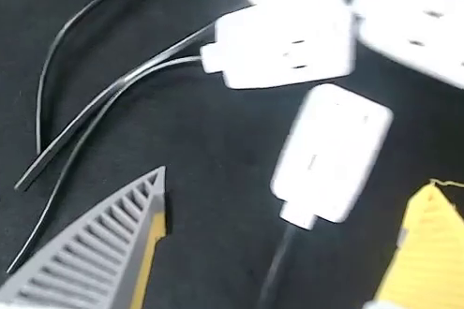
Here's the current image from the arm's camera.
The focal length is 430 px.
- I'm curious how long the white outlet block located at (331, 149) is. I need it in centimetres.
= 6.2
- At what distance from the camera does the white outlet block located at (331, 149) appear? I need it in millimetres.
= 183
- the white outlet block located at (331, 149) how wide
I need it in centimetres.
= 3.8
